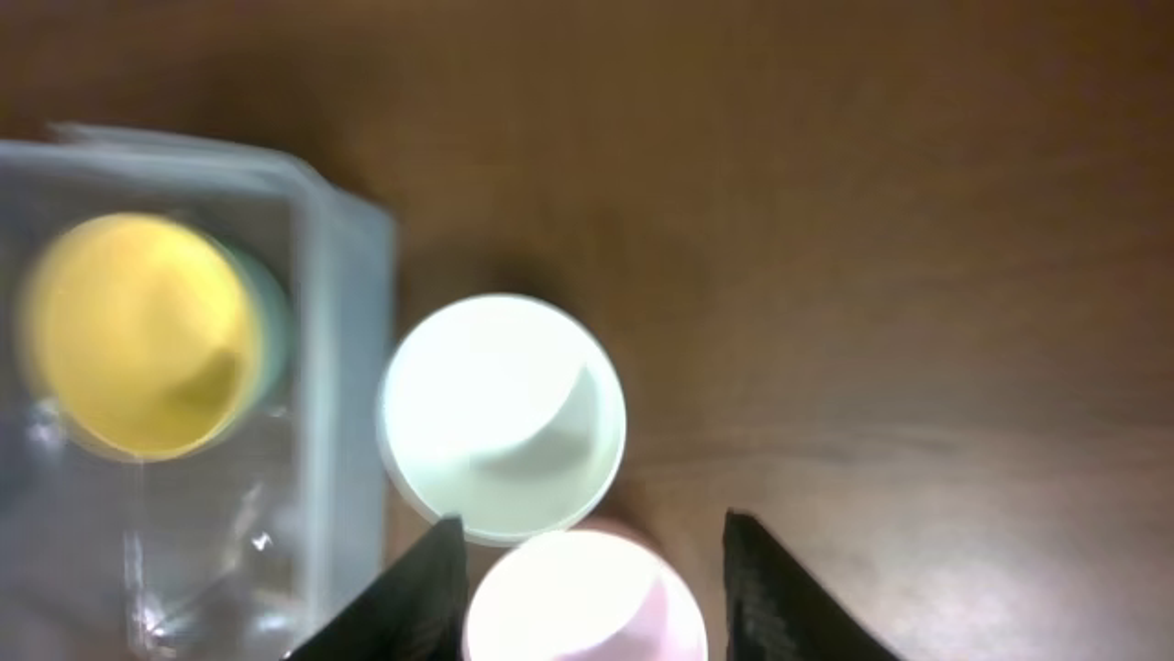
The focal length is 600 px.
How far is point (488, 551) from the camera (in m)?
0.358
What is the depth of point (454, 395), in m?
0.348
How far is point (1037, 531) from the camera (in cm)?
32.2
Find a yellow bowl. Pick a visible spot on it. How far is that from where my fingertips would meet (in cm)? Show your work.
Where the fingertips would meet: pixel (580, 547), depth ≈ 9.5 cm
Yellow bowl: pixel (143, 349), depth ≈ 33.4 cm
Forward = object depth - fingertip depth = 33.4 - 9.5 = 23.9 cm
Right of the fingertips ≈ -24.8 cm
Down from the fingertips ≈ -2.3 cm
Distance = √(forward² + right² + down²) = √(23.9² + (-24.8)² + (-2.3)²) = 34.5 cm
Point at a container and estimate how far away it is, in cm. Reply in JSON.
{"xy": [193, 557], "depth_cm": 38.0}
